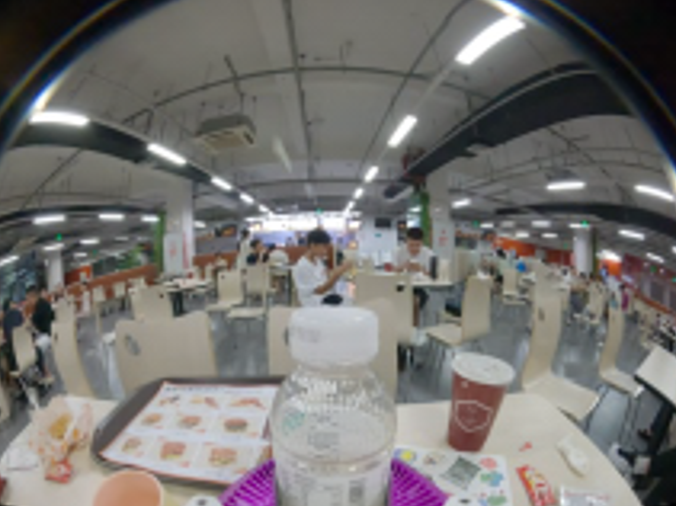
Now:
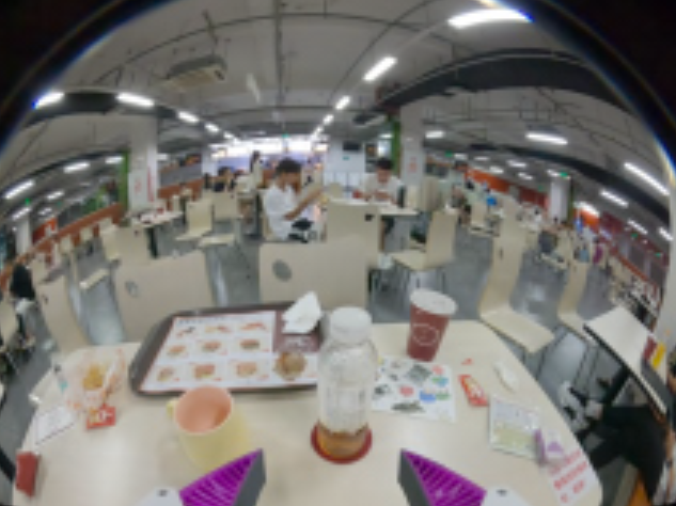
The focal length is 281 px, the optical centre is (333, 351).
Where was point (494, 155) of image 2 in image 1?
[519, 218]
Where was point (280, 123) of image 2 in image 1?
[312, 197]
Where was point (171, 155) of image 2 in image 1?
[207, 224]
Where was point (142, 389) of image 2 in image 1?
[103, 455]
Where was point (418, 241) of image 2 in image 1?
[452, 315]
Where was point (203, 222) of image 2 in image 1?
[234, 293]
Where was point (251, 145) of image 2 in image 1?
[286, 221]
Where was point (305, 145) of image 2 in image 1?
[338, 222]
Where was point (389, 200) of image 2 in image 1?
[421, 271]
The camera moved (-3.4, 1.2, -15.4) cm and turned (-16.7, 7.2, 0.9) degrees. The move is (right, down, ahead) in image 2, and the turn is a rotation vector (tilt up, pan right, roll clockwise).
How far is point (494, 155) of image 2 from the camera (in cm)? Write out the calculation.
Match in image 1: (519, 218)
Lens distortion: too large to triangulate
Estimated depth ~ 545.7 cm
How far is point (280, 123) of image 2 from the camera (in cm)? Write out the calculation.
Match in image 1: (312, 197)
Lens distortion: too large to triangulate
Estimated depth ~ 549.9 cm
